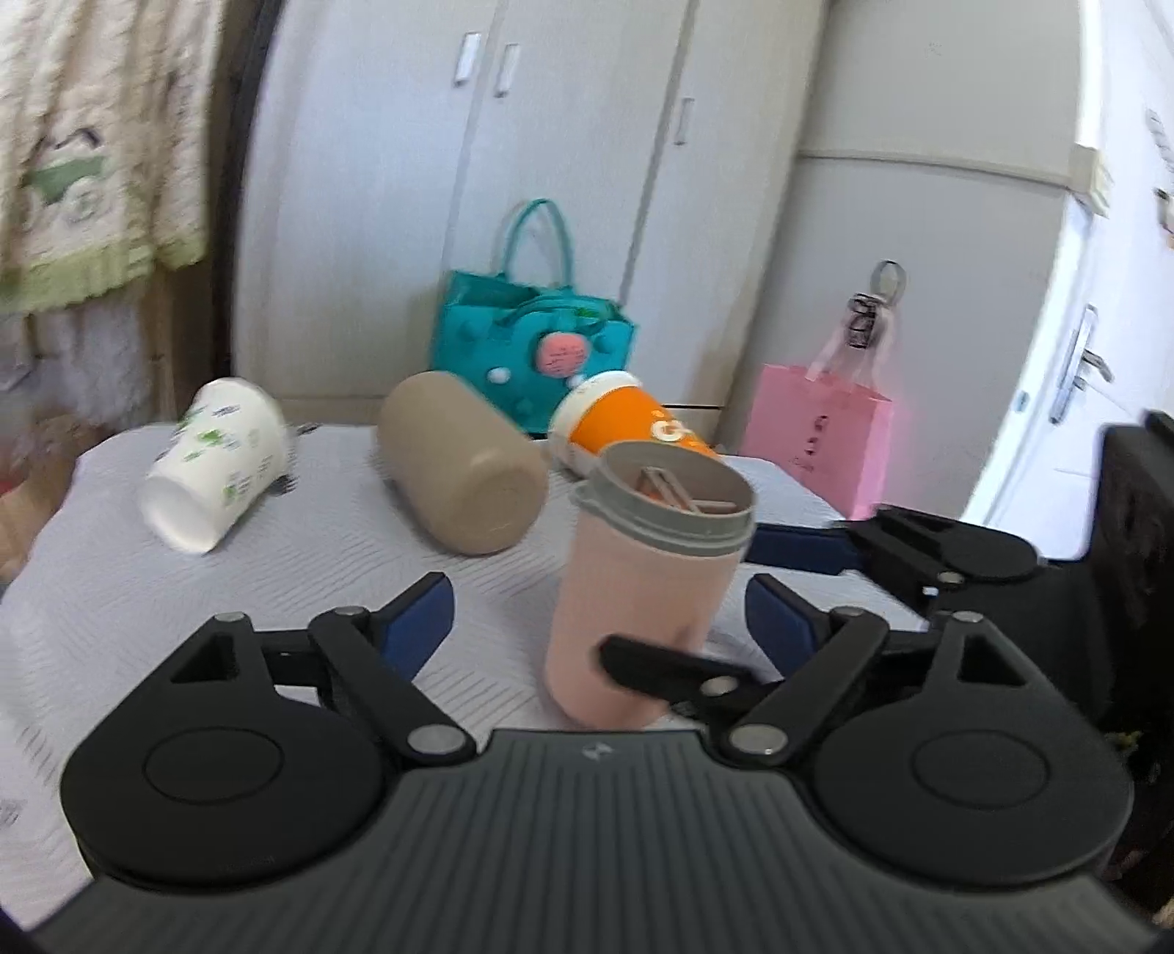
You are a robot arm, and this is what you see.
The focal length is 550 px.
how wide the beige cup near (470, 475) is in metres? Roughly is fine.
=> roughly 0.07 m
I'm wondering how far the orange cup near (609, 409) is from the pink tumbler near (666, 518). I need it in metres. Roughly is fine.
=> roughly 0.21 m
Tell me how far into the scene the orange cup near (609, 409) sits, measured from the camera. I need it in metres. Roughly is fine.
=> roughly 0.37 m
